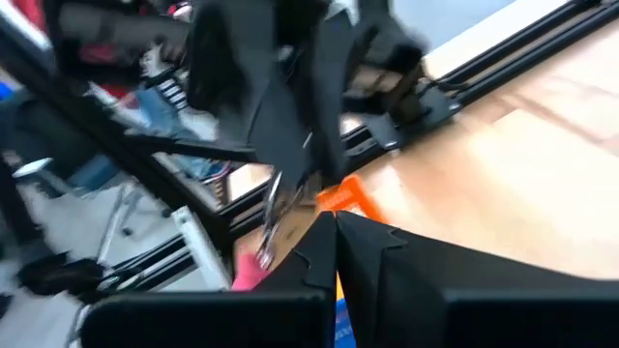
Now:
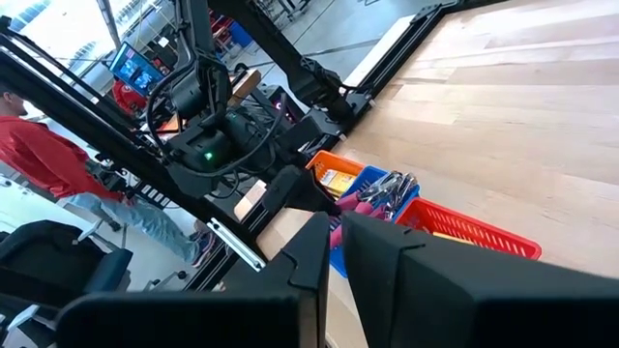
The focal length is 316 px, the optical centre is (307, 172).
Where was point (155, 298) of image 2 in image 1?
on the gripper
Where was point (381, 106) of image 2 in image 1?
[468, 128]
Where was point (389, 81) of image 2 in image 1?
[496, 90]
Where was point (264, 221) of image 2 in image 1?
[253, 223]
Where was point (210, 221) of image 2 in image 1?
[177, 211]
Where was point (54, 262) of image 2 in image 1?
[67, 124]
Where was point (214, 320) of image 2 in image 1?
on the gripper
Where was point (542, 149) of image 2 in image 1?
out of view
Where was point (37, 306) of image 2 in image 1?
[44, 162]
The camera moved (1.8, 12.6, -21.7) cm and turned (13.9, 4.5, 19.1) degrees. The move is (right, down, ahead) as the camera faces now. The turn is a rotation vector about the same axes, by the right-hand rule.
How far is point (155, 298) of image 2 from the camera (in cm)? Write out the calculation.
Same point in image 1: it moves with the camera, so can't triangulate
Estimated depth ≈ 3.4 cm
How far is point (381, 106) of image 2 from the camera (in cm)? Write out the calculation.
Same point in image 1: (468, 128)
Lens distortion: small
Without the rotation = (468, 128) rotated by (-13.9, -4.5, -19.1) degrees = (426, 160)
Parallax in y = 160 - 106 = 54 px
Pixels from centre = 160 - 172 = -12 px
Depth = (focal length · move down - pixels from centre · move ahead) / parallax = (316 · 12.6 - (-12) · (-21.7)) / 54 = (3981.6 - 260.4) / 54 = 3721.2 / 54 = 68.9 cm
